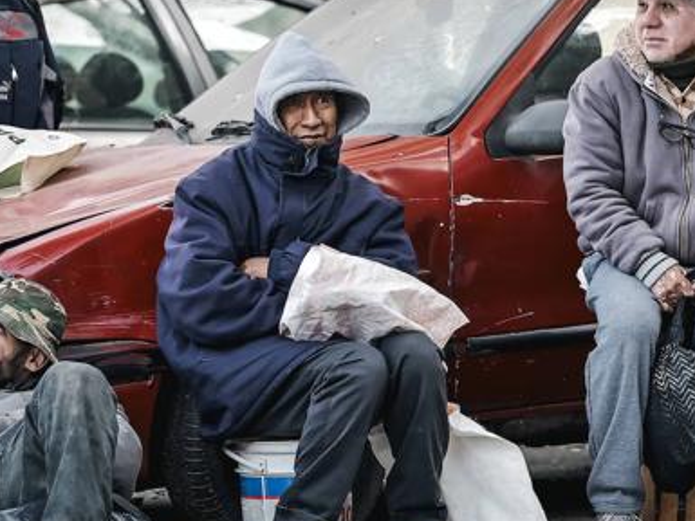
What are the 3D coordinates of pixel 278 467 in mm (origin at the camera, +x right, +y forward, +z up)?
(-182, 11412, -552)

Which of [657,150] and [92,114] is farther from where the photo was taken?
[92,114]

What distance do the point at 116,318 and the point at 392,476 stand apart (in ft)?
2.82

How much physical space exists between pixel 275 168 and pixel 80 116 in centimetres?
517

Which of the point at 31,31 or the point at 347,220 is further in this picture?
the point at 31,31

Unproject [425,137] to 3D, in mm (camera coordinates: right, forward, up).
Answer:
(227, 12547, 359)

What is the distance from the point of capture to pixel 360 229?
11678mm

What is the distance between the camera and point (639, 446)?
468 inches

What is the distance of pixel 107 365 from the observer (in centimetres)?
1142

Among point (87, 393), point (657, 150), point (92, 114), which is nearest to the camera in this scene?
point (87, 393)

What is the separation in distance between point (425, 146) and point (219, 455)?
1321 millimetres

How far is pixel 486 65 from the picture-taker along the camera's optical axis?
1286 centimetres

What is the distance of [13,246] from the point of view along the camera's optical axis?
37.9 feet

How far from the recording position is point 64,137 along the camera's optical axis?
12980mm

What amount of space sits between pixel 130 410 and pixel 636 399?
143cm

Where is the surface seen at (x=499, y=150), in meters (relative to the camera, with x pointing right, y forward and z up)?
(0.44, 12.55, 0.32)

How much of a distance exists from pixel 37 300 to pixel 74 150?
2132 mm

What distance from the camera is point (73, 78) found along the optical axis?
16953mm

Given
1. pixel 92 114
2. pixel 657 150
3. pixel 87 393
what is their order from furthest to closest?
pixel 92 114 → pixel 657 150 → pixel 87 393

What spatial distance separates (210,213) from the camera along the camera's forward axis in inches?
453

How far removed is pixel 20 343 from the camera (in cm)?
1081

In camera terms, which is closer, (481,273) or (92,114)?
(481,273)

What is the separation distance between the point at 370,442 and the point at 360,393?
0.61m
